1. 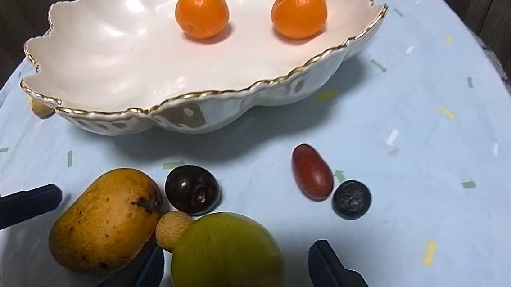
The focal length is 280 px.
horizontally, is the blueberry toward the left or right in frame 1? Right
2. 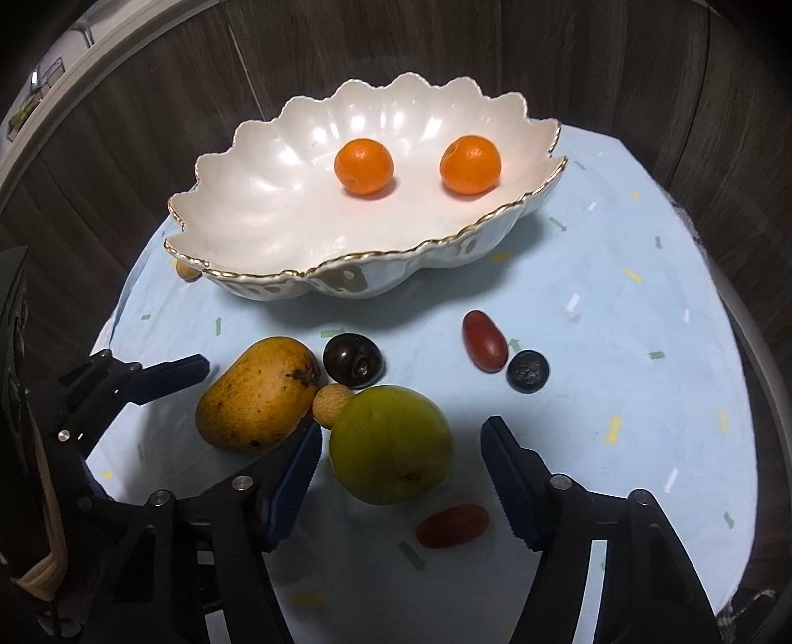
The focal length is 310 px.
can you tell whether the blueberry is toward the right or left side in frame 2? Right
